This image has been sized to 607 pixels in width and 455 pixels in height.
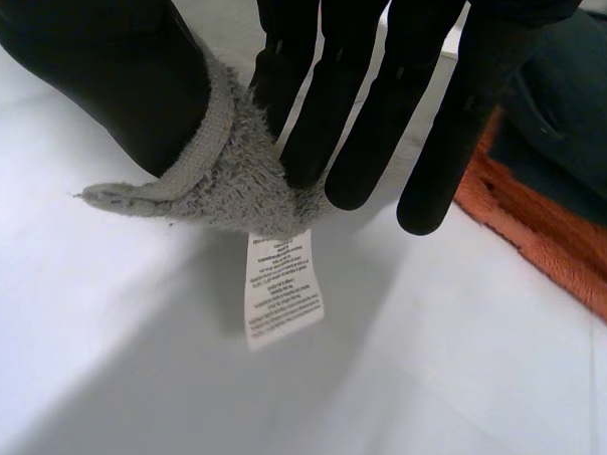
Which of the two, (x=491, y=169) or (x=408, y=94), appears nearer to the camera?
(x=408, y=94)

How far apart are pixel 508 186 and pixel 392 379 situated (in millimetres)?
151

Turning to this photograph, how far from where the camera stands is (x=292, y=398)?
0.170 meters

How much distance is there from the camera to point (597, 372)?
0.227m

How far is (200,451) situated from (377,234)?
0.136 m

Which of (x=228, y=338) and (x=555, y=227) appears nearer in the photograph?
(x=228, y=338)

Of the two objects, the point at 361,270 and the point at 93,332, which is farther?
the point at 361,270

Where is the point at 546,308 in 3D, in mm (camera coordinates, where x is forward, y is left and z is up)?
(237, -144, -48)

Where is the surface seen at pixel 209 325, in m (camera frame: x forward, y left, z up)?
(0.170, 0.041, -0.042)

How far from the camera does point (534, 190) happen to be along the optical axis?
227mm

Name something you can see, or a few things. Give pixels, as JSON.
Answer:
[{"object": "grey towel", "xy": [234, 189]}]

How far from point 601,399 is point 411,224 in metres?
0.189

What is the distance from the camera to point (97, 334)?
158 mm

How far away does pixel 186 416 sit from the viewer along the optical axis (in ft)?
0.502

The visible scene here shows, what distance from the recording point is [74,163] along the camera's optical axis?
202mm

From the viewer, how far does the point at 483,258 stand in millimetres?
246

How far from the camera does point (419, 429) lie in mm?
182

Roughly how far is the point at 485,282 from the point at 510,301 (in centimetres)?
1.7
